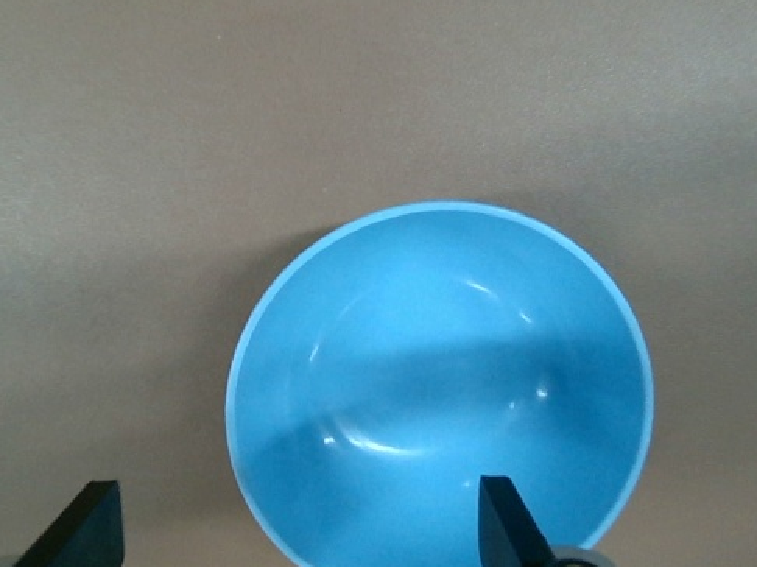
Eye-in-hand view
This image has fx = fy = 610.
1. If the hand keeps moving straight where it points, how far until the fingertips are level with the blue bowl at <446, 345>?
Something like 7.4 centimetres.
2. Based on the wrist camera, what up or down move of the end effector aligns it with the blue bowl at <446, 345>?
2.4 centimetres up relative to the gripper axis.
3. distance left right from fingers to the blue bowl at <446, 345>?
5.1 centimetres to the right, more or less.
